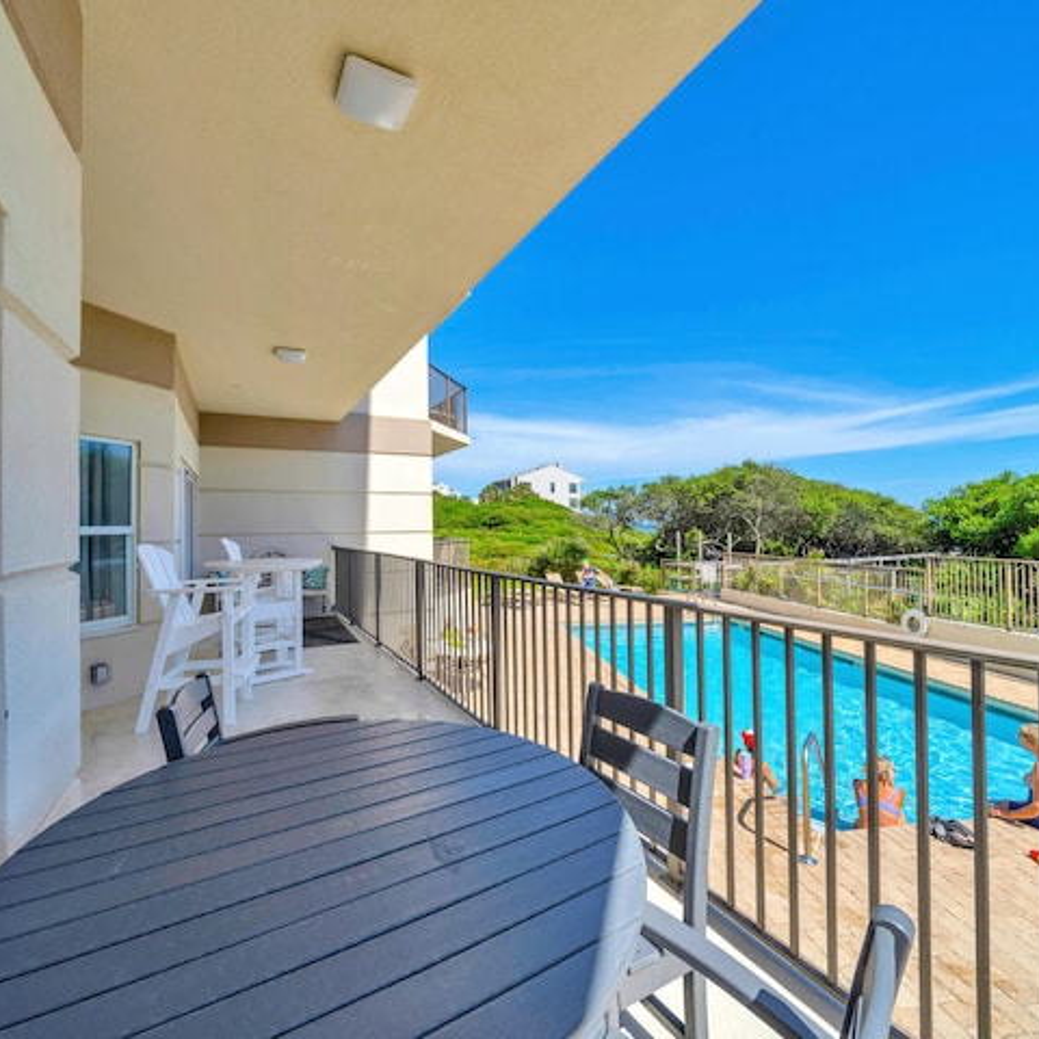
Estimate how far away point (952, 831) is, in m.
3.79
